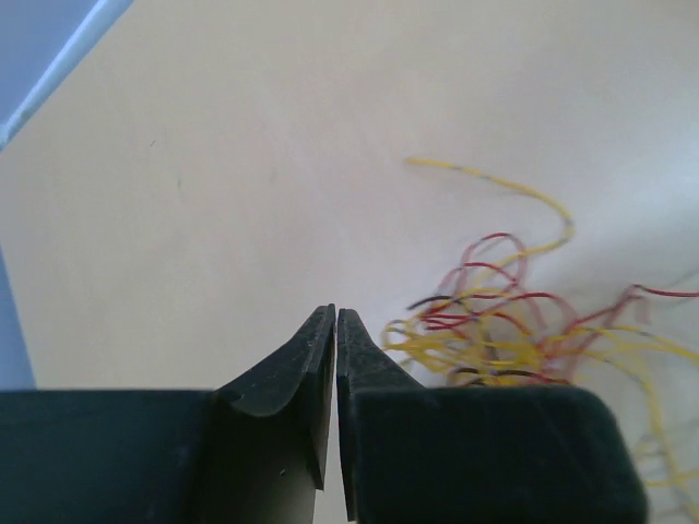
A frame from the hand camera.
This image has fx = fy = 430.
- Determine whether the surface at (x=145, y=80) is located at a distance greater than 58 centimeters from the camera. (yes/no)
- No.
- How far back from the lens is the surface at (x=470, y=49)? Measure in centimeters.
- That's 21.5 centimeters.
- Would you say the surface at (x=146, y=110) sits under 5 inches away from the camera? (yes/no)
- No.
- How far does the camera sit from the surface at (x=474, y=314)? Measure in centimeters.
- Its depth is about 20.9 centimeters.
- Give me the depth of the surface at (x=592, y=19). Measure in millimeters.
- 192 millimeters, roughly.
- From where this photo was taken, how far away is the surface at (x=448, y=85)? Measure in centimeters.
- 21.9 centimeters or so.
